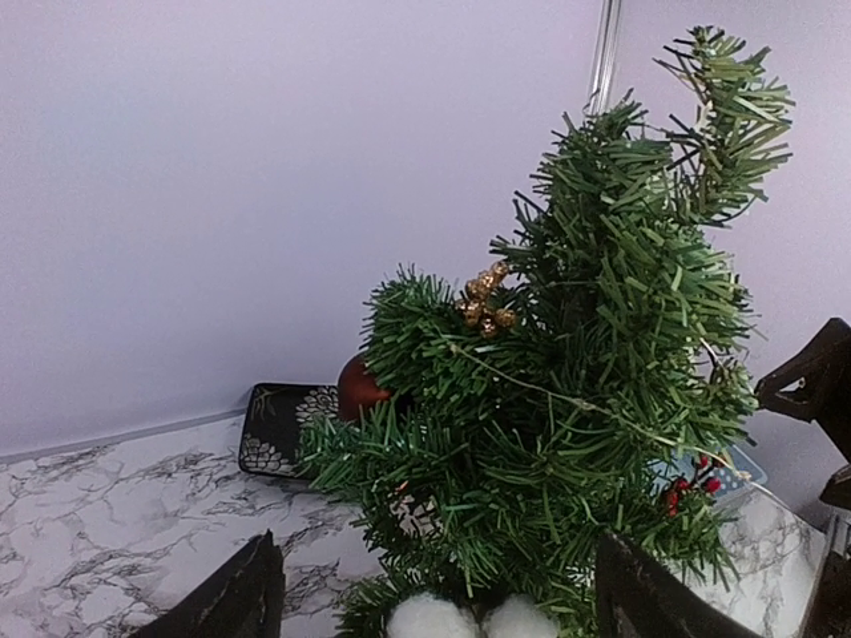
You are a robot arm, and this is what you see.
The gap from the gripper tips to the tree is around 0.096 m.
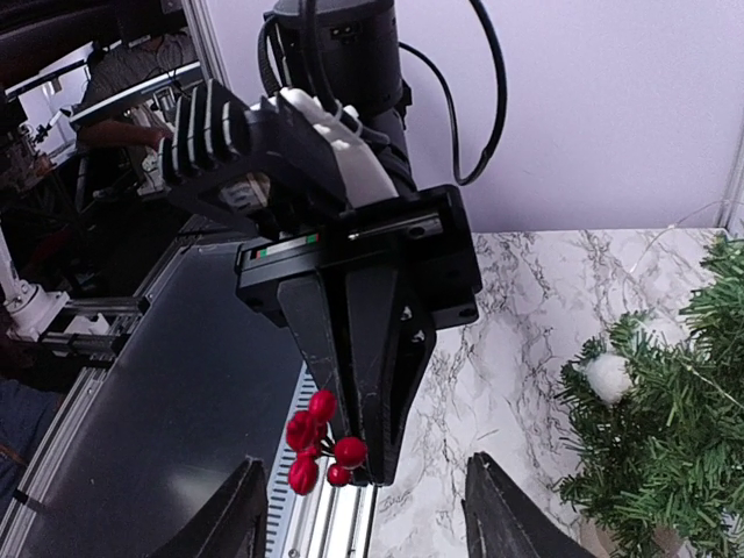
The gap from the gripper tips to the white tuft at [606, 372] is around 0.209 m.
